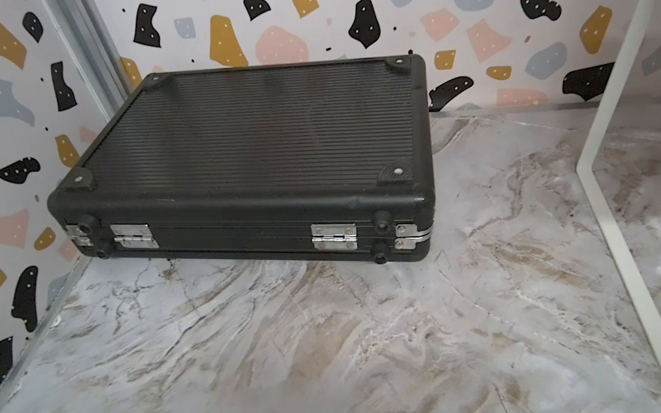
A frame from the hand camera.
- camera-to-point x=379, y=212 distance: 27.3 centimeters
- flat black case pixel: x=260, y=144
